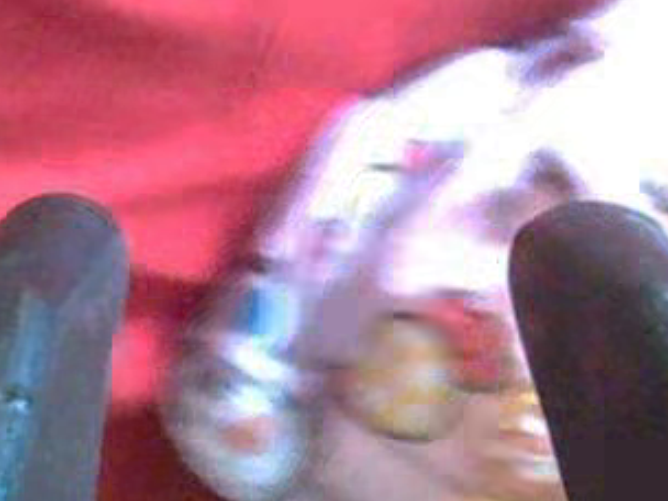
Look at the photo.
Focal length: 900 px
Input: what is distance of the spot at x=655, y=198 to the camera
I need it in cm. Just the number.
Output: 51.2
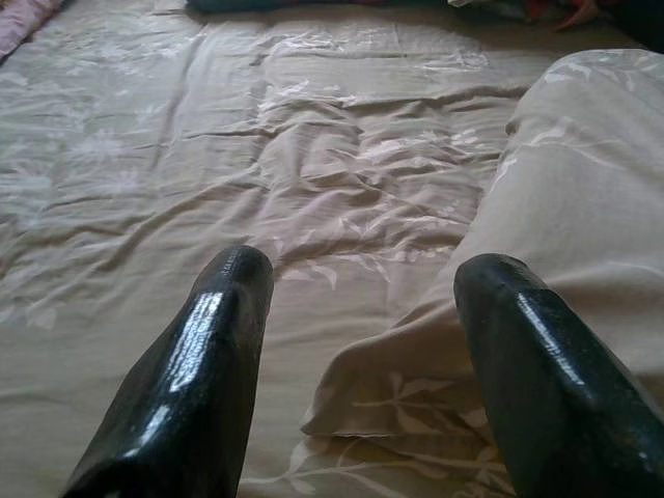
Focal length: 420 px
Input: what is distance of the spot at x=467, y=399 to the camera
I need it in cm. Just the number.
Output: 30.1
